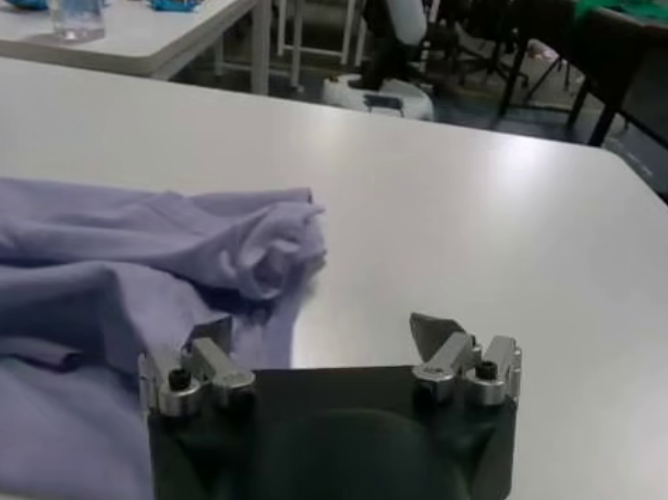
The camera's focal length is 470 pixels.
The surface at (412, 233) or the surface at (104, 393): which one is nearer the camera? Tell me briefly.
Looks like the surface at (104, 393).
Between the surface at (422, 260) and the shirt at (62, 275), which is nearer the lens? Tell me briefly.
Pretty sure it's the shirt at (62, 275).
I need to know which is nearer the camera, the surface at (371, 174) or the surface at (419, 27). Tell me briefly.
The closer one is the surface at (371, 174).
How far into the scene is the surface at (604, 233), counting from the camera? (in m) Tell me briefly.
Roughly 0.399 meters from the viewpoint.
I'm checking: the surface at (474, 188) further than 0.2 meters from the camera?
Yes.
